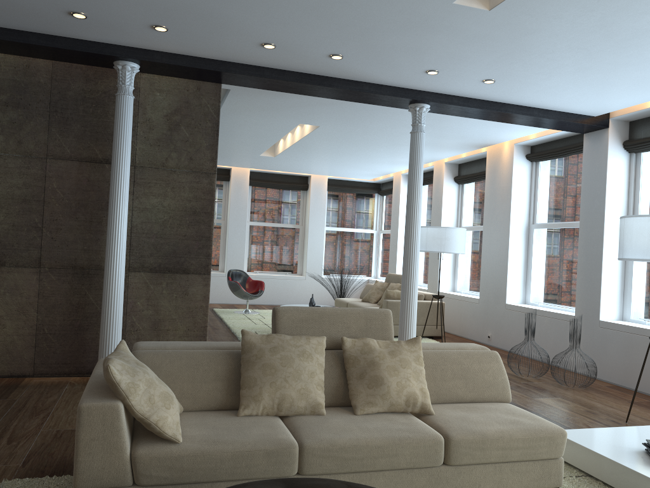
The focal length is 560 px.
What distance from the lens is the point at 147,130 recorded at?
541cm

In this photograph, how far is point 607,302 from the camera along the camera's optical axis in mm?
6495

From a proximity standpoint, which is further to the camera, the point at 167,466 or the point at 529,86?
the point at 529,86

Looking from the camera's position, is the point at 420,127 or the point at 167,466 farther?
the point at 420,127

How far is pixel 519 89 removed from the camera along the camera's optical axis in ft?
18.3

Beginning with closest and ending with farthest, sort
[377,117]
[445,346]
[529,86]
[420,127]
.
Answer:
[445,346], [529,86], [420,127], [377,117]

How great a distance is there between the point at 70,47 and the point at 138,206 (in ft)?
4.91

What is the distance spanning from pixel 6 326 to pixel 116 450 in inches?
128

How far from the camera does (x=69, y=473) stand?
310 centimetres

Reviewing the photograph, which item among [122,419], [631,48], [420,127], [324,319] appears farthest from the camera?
[420,127]

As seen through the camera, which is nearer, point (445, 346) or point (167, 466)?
point (167, 466)

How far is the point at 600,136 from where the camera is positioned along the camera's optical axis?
6.60m

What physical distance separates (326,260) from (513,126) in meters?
6.94

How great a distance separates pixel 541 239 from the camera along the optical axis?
8012 millimetres

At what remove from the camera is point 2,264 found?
5053mm

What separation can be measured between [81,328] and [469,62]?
14.0 feet

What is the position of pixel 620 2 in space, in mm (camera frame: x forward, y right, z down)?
(3622, 1901, -1550)

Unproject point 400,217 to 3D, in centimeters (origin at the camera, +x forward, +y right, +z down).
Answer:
(1193, 161, -56)

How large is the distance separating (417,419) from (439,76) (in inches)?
133

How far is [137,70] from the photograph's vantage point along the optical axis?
5.15 metres

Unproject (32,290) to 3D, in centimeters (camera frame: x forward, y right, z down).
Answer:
(513, -267, 42)

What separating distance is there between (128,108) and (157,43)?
648 mm

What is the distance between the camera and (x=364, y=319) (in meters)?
3.57
